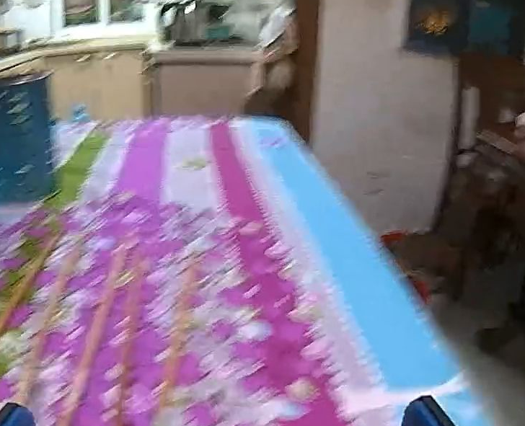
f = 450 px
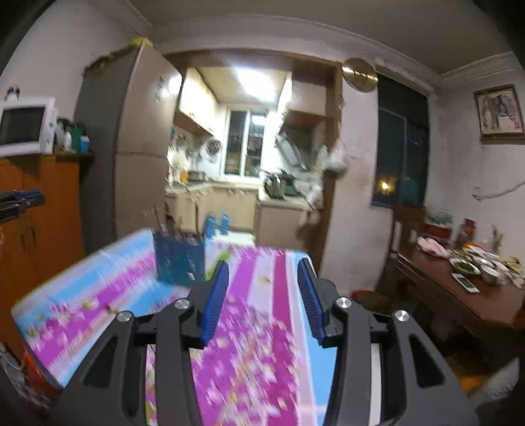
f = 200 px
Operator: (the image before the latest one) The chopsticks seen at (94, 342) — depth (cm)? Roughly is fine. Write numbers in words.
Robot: Twenty-seven centimetres.
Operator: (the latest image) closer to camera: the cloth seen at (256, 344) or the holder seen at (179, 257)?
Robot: The cloth.
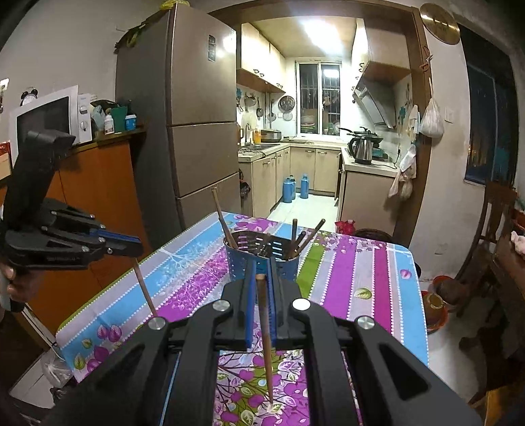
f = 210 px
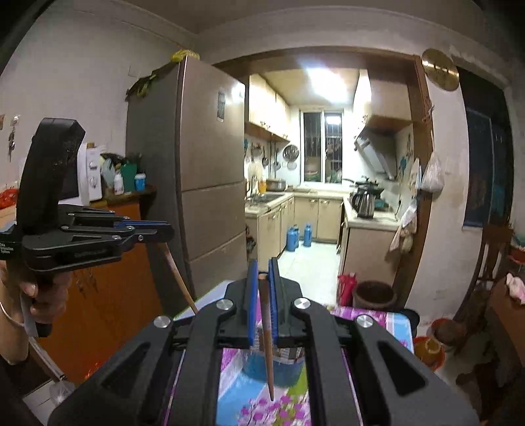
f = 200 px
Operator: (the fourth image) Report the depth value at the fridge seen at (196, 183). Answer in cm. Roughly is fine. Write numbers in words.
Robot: Ninety-six centimetres.
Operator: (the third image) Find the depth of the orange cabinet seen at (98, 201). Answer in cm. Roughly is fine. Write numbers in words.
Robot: Seventy-six centimetres.
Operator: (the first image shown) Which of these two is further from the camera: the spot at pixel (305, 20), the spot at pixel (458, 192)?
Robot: The spot at pixel (458, 192).
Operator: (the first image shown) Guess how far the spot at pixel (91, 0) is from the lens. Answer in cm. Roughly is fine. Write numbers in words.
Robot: Three hundred twenty-five centimetres.
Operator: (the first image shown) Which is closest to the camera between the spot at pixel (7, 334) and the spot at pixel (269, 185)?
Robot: The spot at pixel (7, 334).
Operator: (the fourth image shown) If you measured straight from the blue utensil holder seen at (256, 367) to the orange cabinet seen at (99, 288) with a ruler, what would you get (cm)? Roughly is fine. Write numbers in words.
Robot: Eighty-three centimetres.
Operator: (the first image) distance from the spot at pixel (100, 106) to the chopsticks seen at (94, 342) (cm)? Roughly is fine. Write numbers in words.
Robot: Three hundred eighteen centimetres.
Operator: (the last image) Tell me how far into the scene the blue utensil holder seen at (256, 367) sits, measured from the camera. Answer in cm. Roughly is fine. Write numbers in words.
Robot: Thirty-seven centimetres.
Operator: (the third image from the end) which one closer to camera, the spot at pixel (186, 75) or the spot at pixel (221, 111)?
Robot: The spot at pixel (186, 75).
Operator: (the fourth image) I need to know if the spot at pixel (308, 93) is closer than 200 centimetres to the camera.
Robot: No.
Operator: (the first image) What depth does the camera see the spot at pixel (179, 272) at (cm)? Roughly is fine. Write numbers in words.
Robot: Thirty-five centimetres.
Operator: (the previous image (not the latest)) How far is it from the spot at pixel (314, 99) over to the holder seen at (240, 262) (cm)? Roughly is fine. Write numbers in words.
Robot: Three hundred fifty-six centimetres.
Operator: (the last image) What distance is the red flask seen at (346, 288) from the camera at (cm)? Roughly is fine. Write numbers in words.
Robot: One hundred sixty centimetres.
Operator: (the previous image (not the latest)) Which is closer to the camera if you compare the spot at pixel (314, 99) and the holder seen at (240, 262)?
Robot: The holder seen at (240, 262).
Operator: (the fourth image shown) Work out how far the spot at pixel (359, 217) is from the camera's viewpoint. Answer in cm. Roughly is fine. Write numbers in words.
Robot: One hundred sixty-four centimetres.
